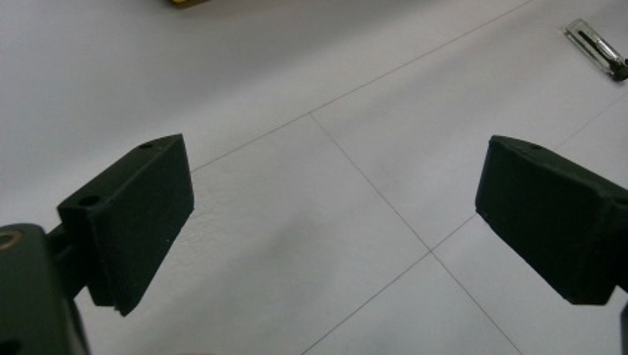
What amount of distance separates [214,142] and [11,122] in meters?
0.10

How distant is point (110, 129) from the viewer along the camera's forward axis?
159mm

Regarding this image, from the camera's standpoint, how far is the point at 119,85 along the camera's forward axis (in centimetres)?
17.4

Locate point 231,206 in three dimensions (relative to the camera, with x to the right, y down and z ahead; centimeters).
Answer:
(-3.6, 1.3, 14.2)

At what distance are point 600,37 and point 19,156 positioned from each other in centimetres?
33.9

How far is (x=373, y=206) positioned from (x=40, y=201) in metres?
0.15

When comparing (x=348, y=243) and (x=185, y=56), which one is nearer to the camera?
(x=348, y=243)

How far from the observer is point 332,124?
170 mm

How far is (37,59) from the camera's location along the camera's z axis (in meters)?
0.18

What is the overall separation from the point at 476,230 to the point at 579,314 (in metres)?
0.05

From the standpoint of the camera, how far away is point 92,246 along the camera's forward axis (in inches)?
2.37

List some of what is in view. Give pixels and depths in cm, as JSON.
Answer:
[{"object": "vial", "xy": [596, 48], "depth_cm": 20.7}]

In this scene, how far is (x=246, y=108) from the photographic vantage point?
0.17 meters

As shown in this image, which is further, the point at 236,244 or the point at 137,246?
the point at 236,244

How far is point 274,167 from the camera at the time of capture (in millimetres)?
154

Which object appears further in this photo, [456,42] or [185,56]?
[456,42]

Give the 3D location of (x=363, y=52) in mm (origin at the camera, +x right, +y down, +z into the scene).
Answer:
(31, -79, 201)

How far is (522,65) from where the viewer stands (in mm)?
205
